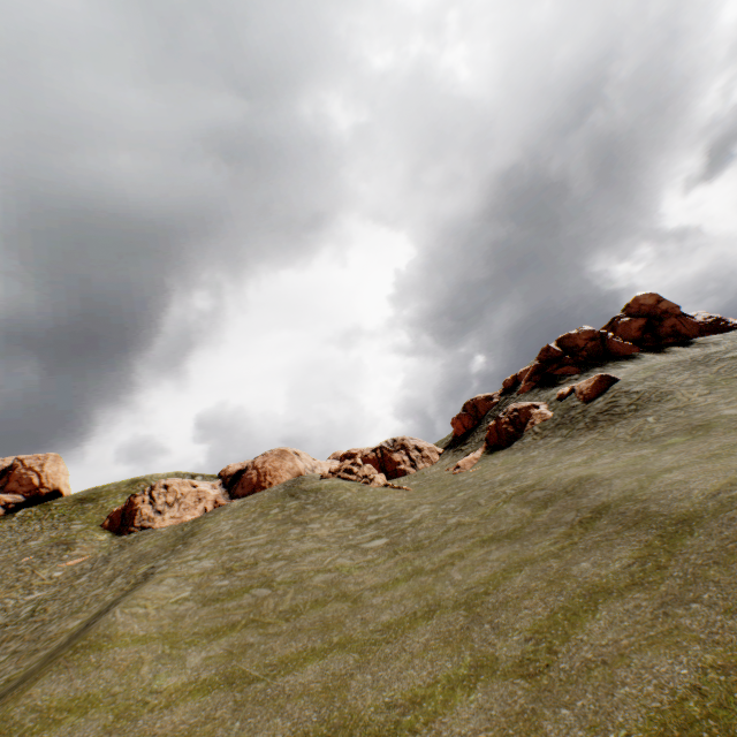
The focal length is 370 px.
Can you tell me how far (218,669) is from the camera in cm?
1050

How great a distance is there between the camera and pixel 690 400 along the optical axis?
20.0m

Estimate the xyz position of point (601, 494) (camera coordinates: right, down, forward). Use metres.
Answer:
(8.14, 4.40, 12.87)

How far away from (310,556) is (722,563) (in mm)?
16141

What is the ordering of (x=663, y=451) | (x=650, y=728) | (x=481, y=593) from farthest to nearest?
(x=663, y=451)
(x=481, y=593)
(x=650, y=728)

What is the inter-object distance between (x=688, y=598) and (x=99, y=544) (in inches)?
1935

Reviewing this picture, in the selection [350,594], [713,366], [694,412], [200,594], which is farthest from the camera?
[713,366]

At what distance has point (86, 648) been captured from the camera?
40.3 ft

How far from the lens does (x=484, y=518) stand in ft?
54.8

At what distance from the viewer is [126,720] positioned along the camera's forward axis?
8.88m

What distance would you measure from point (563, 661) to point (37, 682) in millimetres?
14584

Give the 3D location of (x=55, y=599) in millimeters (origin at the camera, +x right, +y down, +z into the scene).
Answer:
(-21264, 15703, 25062)

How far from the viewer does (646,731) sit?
5031 millimetres

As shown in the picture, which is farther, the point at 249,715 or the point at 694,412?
the point at 694,412

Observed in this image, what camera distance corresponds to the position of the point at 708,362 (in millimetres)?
23859

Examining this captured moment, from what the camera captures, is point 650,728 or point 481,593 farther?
point 481,593

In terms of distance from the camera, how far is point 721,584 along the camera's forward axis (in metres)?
6.62

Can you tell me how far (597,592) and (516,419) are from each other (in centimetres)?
2566

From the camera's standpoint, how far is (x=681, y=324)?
39.6 m

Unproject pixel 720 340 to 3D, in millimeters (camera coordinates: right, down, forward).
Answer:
(32847, -2634, 34406)

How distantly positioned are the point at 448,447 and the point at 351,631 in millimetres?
37186

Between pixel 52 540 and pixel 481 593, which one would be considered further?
pixel 52 540

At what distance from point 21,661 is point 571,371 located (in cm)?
4196
